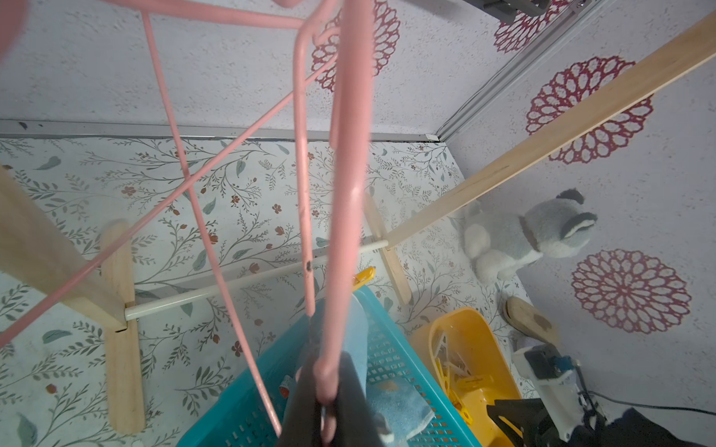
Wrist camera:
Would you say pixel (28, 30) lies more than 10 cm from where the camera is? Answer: Yes
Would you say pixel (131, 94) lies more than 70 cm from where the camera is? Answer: No
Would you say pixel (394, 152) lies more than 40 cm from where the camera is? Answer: Yes
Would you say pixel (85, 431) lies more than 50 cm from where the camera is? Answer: No
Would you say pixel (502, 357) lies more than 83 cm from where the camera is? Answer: No
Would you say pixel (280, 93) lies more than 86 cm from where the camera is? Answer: No
